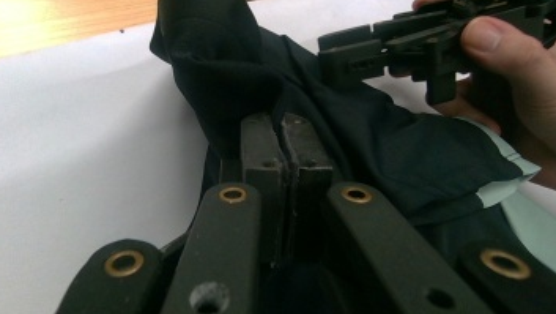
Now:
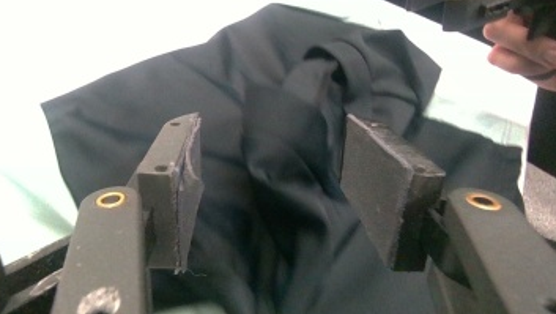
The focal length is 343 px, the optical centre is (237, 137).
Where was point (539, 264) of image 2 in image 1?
on the gripper
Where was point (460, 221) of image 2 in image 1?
on the gripper
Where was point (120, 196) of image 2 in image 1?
on the gripper
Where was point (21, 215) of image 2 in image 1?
out of view
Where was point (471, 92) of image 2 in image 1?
out of view
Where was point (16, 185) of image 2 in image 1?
out of view
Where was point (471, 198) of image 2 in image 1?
on the gripper
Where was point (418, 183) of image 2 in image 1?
on the gripper
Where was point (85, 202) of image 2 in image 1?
on the gripper
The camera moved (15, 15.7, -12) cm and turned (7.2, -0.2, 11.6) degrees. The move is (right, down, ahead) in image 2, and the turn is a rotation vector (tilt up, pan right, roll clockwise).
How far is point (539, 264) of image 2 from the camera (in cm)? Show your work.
Same point in image 1: it moves with the camera, so can't triangulate
Estimated depth ≈ 5.2 cm
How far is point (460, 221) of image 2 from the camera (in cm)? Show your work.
Same point in image 1: it moves with the camera, so can't triangulate
Estimated depth ≈ 6.2 cm
